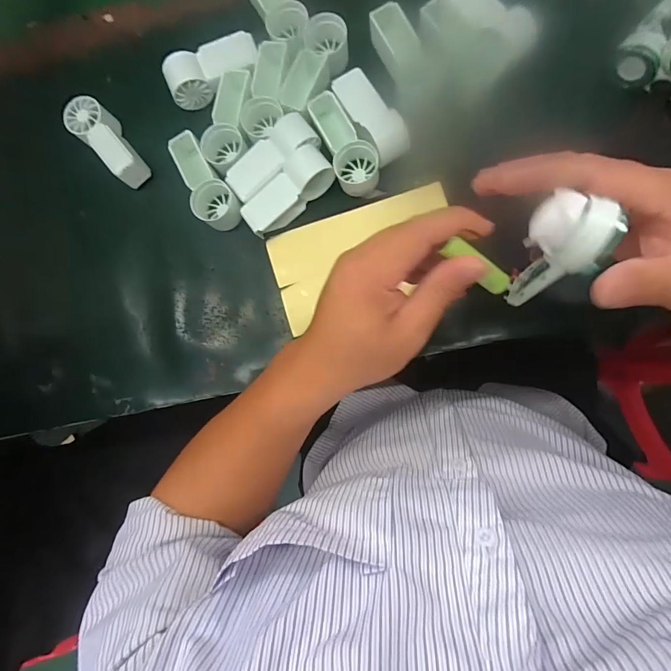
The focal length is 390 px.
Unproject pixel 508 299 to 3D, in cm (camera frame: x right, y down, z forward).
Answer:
(12.4, -2.5, 27.5)

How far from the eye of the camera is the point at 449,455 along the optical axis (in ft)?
1.014

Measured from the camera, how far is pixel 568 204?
0.653ft

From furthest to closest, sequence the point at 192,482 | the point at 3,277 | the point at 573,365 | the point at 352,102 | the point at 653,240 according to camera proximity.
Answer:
the point at 573,365 → the point at 3,277 → the point at 352,102 → the point at 192,482 → the point at 653,240

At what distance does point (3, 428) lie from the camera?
1.372 feet

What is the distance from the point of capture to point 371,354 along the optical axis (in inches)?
9.14

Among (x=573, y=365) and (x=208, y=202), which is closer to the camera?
(x=208, y=202)

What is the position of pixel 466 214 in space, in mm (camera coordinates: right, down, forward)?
(70, -64, 205)

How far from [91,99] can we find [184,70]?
9.7 cm

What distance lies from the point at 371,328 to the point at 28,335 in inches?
16.83

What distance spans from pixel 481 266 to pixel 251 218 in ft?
0.754

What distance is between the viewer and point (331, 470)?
34.6 cm

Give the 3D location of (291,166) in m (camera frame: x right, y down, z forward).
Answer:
(-0.040, -0.154, 0.351)

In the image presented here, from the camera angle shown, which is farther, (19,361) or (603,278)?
(19,361)

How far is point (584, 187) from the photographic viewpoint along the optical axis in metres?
0.204

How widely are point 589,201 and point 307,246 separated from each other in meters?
0.239

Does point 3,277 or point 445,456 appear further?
point 3,277

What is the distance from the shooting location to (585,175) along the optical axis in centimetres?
20.2

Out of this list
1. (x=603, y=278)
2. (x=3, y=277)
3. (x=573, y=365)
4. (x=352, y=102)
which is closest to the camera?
(x=603, y=278)

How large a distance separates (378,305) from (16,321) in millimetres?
433

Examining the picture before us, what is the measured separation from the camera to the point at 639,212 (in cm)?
20.2

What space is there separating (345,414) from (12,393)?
374 mm

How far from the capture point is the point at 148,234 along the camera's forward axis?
406mm
